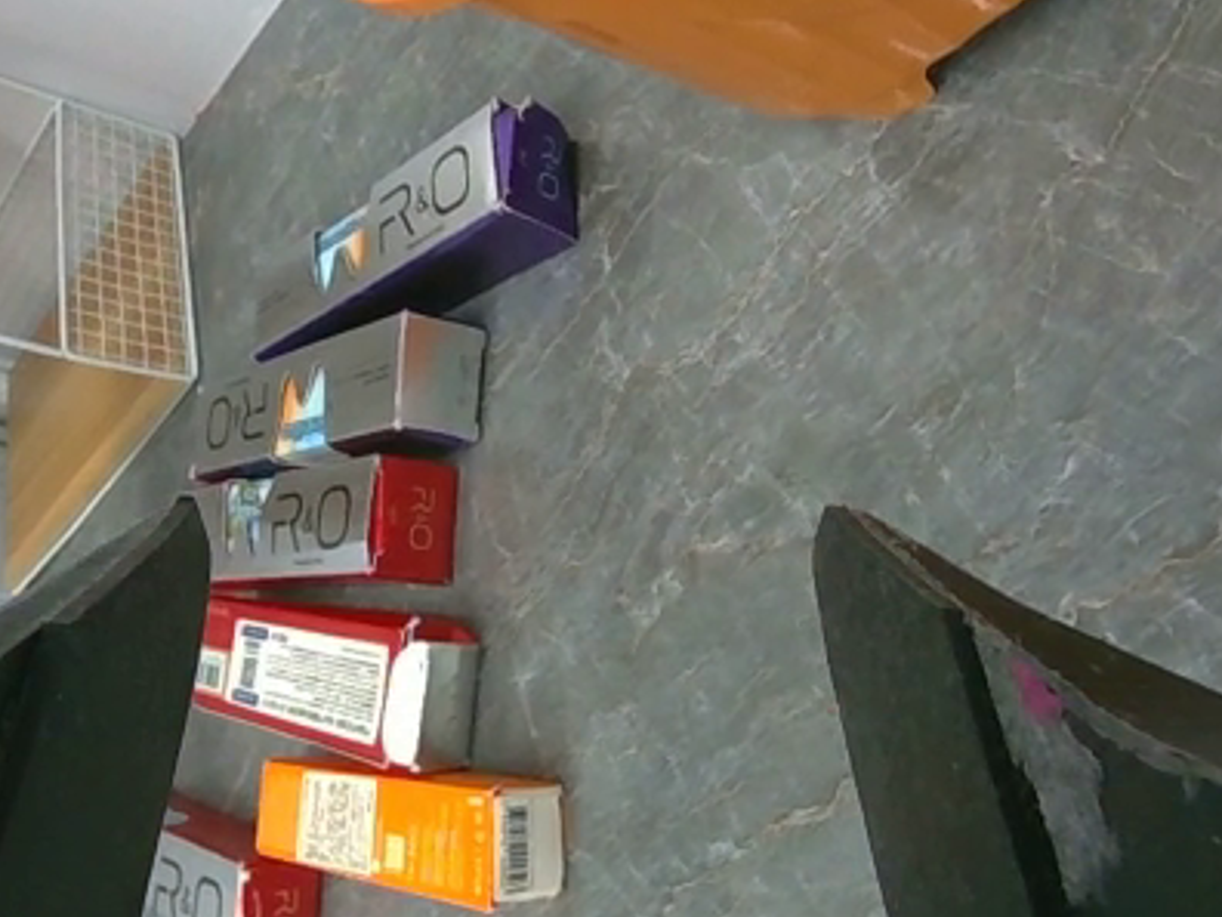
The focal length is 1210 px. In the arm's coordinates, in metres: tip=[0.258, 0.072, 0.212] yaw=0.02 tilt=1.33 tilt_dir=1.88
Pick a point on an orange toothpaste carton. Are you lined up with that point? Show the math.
Orange toothpaste carton: at (452, 838)
Spot straight below the gripper: (1203, 641)
Offset right in the picture ≈ -0.238 m
Offset up in the picture ≈ -0.046 m
Picture right, in the arm's axes = (cos(yaw), sin(yaw)) = (cos(0.02), sin(0.02)) = (1.000, 0.020)
Picture up, in the arm's axes = (-sin(yaw), cos(yaw)) = (-0.020, 1.000)
Move = offset right × picture right + offset up × picture up = -0.238 × (1.000, 0.020) + (-0.046) × (-0.020, 1.000) = (-0.237, -0.051) m
New position = tip + move = (0.258, 0.072) + (-0.237, -0.051) = (0.021, 0.021) m
Length of the move = √((-0.237)² + (-0.051)²) = 0.242 m
Lined up (within 0.02 m)? 0.242 ≥ 0.02, so no
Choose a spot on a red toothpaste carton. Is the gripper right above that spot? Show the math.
Red toothpaste carton: at (368, 683)
Spot straight below the gripper: (1203, 641)
Offset right in the picture ≈ -0.283 m
Offset up in the picture ≈ 0.008 m (measured parallel to the ground, though from here the point appears below the landing spot)
Picture right, in the arm's axes = (cos(yaw), sin(yaw)) = (cos(0.02), sin(0.02)) = (1.000, 0.020)
Picture up, in the arm's axes = (-sin(yaw), cos(yaw)) = (-0.020, 1.000)
Move = offset right × picture right + offset up × picture up = -0.283 × (1.000, 0.020) + 0.008 × (-0.020, 1.000) = (-0.283, 0.002) m
New position = tip + move = (0.258, 0.072) + (-0.283, 0.002) = (-0.025, 0.074) m
Length of the move = √((-0.283)² + 0.002²) = 0.283 m
Lined up (within 0.02 m)? 0.283 ≥ 0.02, so no
